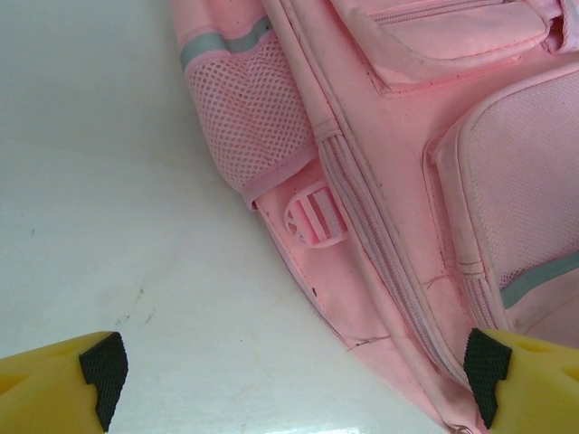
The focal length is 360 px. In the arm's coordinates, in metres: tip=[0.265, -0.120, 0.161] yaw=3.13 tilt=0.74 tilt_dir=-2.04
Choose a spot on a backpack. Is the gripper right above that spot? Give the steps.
Backpack: pixel (396, 136)
Going straight down, the gripper lands at: (213, 309)
Offset right in the picture ≈ 0.077 m
Offset up in the picture ≈ 0.090 m
Picture right, in the arm's axes = (cos(yaw), sin(yaw)) = (cos(3.13), sin(3.13)) = (-1.000, 0.012)
Picture up, in the arm's axes = (-sin(yaw), cos(yaw)) = (-0.012, -1.000)
Move = offset right × picture right + offset up × picture up = 0.077 × (-1.000, 0.012) + 0.090 × (-0.012, -1.000) = (-0.078, -0.089) m
Goal = tip + move = (0.265, -0.120) + (-0.078, -0.089) = (0.187, -0.209) m
Length of the move = √((-0.078)² + (-0.089)²) = 0.118 m
Lined up (within 0.02 m)? 0.118 ≥ 0.02, so no
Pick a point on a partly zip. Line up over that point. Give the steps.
Partly zip: pixel (414, 13)
Going straight down, the gripper lands at: (213, 309)
Offset right in the picture ≈ 0.080 m
Offset up in the picture ≈ 0.151 m
Picture right, in the arm's axes = (cos(yaw), sin(yaw)) = (cos(3.13), sin(3.13)) = (-1.000, 0.012)
Picture up, in the arm's axes = (-sin(yaw), cos(yaw)) = (-0.012, -1.000)
Move = offset right × picture right + offset up × picture up = 0.080 × (-1.000, 0.012) + 0.151 × (-0.012, -1.000) = (-0.082, -0.150) m
Goal = tip + move = (0.265, -0.120) + (-0.082, -0.150) = (0.183, -0.270) m
Length of the move = √((-0.082)² + (-0.150)²) = 0.171 m
Already lined up (within 0.02 m)? 0.171 ≥ 0.02, so no
